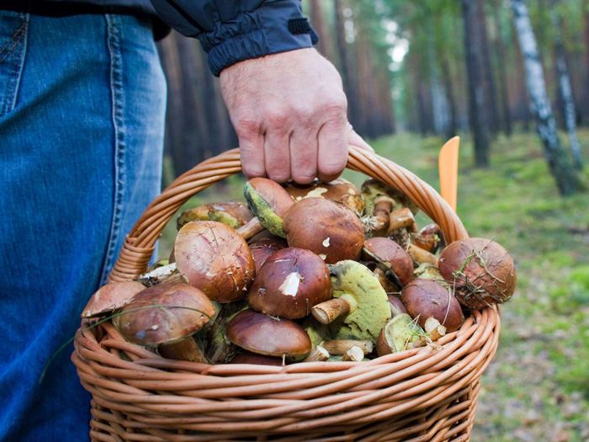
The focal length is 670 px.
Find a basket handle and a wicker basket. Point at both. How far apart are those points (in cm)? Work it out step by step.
Basket handle: pixel (232, 166), depth ≈ 64.5 cm
Wicker basket: pixel (284, 389), depth ≈ 46.4 cm
Difference in the image plane ≈ 17.6 cm
Depth difference = 64.5 − 46.4 = 18.1 cm
Distance = √(difference in the image plane² + depth difference²) = √(17.6² + 18.1²) = 25.2 cm
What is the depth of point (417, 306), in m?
0.58
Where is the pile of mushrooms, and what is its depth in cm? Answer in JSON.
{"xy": [304, 279], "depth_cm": 54.1}
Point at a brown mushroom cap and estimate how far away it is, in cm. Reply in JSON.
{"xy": [164, 314], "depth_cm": 47.0}
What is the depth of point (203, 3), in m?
0.59
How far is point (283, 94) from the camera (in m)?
0.59
